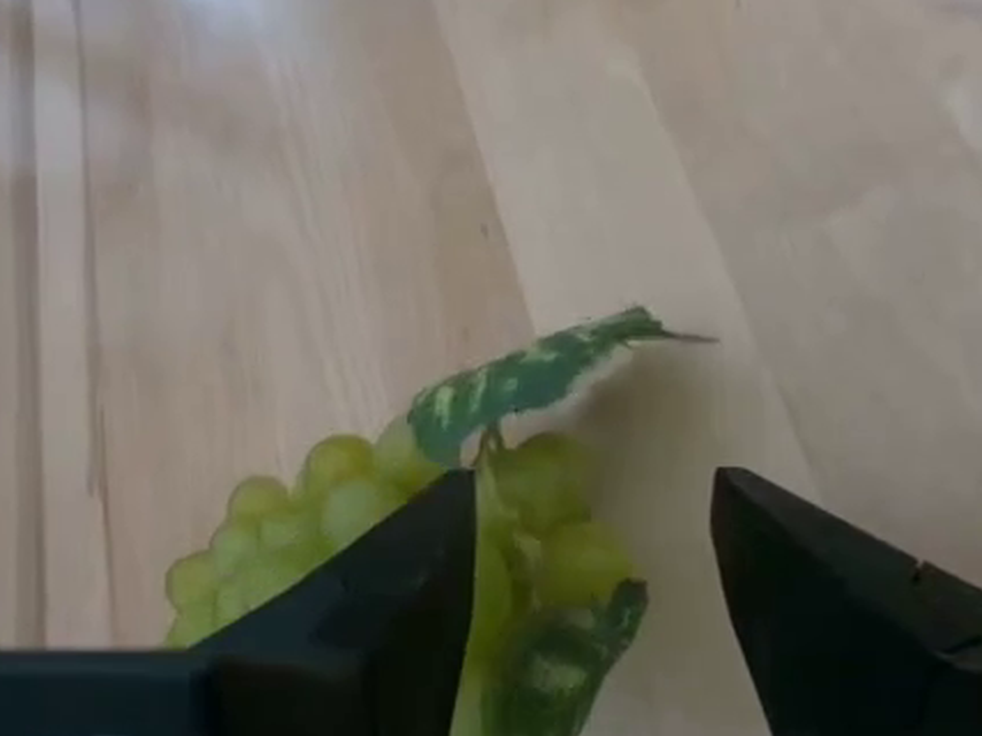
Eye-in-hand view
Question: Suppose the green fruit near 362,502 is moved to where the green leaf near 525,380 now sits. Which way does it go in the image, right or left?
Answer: right

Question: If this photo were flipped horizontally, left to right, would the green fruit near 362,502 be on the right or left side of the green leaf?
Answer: right

